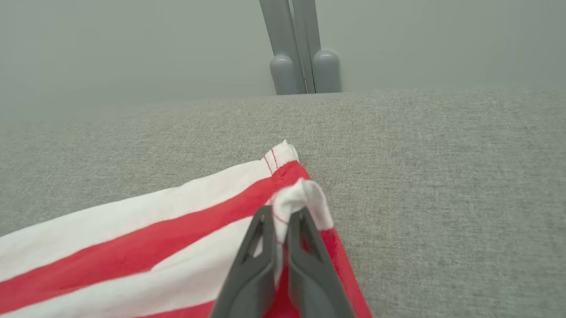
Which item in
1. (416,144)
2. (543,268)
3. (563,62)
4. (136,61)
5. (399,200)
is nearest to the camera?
(543,268)

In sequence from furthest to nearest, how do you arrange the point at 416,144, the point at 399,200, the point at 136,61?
the point at 136,61
the point at 416,144
the point at 399,200

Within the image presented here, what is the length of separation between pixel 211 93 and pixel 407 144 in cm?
47.8

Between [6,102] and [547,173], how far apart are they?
3.400ft

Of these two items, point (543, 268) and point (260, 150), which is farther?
point (260, 150)

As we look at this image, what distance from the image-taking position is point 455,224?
0.140 metres

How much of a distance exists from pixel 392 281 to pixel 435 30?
419mm

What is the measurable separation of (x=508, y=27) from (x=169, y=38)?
48.3cm

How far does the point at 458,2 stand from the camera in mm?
422

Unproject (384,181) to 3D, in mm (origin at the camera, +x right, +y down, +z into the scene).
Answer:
(50, 11, 165)

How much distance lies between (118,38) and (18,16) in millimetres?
202

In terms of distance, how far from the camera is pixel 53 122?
0.283 metres

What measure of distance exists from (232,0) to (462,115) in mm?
389

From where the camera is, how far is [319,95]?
23.4 centimetres

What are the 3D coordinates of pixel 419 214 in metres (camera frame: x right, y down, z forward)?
(0.061, 0.025, 0.147)

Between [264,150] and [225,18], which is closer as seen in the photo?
[264,150]

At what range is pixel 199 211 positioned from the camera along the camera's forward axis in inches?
6.13

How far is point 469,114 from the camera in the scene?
192 mm

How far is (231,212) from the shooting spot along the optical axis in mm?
149

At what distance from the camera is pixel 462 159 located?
167mm

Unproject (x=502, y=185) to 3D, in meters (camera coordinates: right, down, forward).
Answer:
(0.100, 0.012, 0.151)

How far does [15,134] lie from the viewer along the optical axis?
28.2cm
